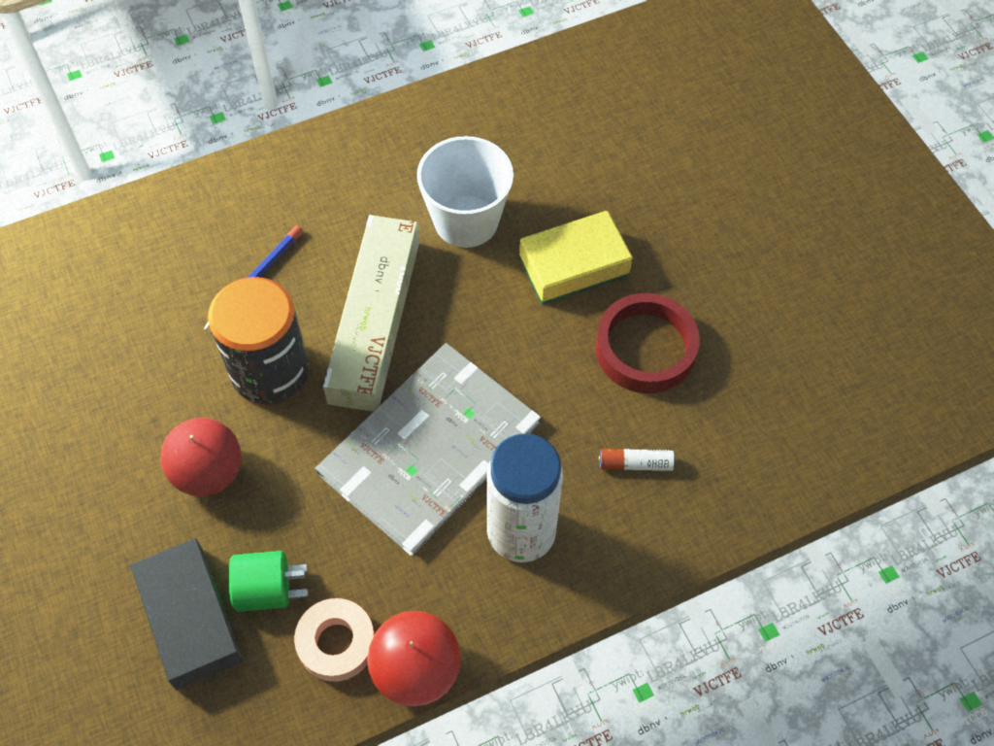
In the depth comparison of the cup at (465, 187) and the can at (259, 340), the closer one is the can.
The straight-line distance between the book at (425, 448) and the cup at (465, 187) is twenty-nine centimetres.
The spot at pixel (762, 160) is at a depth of one hundred twenty-nine centimetres.
